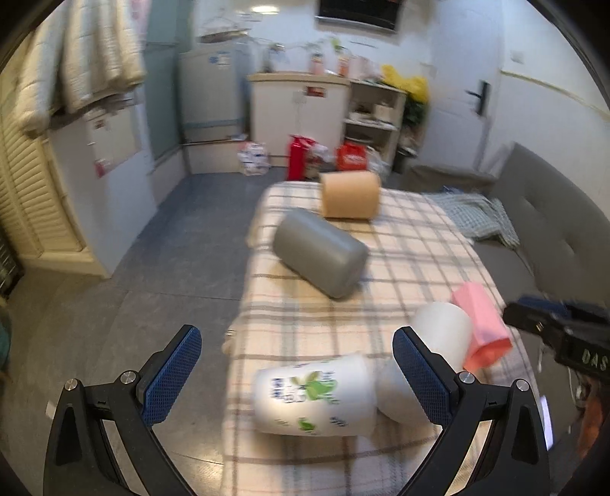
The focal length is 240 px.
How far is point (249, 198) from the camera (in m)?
1.46
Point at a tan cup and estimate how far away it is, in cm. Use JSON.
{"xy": [350, 194], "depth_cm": 34.2}
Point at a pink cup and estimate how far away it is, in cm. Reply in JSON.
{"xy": [482, 328], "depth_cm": 17.6}
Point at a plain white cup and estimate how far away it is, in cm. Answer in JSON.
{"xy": [442, 332], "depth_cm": 15.4}
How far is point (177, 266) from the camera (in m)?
0.99
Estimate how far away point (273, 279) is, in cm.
28.6
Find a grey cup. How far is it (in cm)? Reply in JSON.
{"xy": [320, 251], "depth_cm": 24.3}
